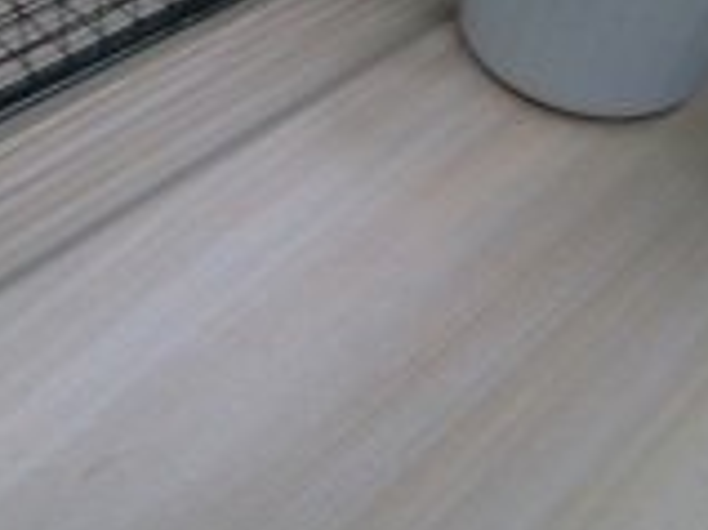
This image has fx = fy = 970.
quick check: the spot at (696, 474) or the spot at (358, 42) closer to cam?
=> The nearer one is the spot at (696, 474).
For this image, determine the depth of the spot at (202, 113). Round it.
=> Maybe 28 cm.
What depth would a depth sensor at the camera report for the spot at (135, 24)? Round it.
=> Approximately 29 cm.
